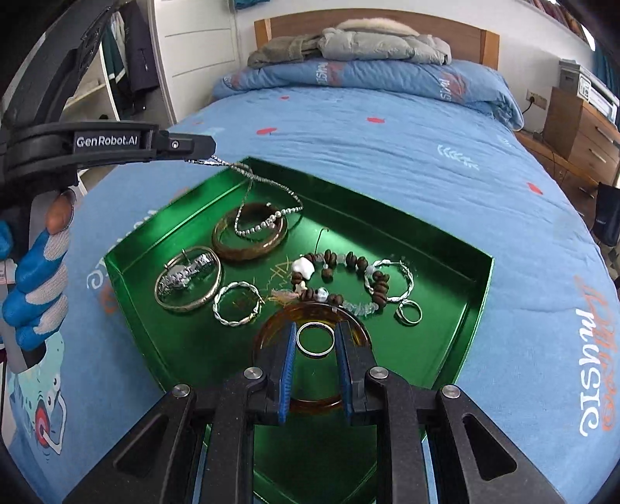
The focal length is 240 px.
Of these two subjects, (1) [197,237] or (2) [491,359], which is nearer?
(2) [491,359]

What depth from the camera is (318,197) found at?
0.246 metres

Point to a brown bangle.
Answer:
(231, 252)

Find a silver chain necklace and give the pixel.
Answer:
(267,202)

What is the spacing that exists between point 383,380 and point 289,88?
3.880ft

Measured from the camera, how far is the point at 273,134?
424mm

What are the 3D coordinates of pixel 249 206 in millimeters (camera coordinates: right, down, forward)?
(-69, -61, 239)

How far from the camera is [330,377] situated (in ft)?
0.457

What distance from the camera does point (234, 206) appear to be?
263 millimetres

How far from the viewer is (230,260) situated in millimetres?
206

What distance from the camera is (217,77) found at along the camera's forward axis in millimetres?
1178

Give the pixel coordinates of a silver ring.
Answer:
[315,340]

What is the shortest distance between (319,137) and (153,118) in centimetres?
143.0

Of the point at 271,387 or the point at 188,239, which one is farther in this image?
the point at 188,239

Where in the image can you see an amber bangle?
(356, 328)

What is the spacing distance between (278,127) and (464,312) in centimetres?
48.8

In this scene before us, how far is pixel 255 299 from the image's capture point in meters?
0.179

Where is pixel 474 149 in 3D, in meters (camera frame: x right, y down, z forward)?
(0.348, -0.252, 0.393)

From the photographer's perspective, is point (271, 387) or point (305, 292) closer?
point (271, 387)

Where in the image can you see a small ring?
(409, 312)

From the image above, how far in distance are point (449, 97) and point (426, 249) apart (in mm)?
980

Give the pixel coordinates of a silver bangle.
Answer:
[186,277]

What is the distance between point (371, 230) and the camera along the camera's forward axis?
8.63 inches
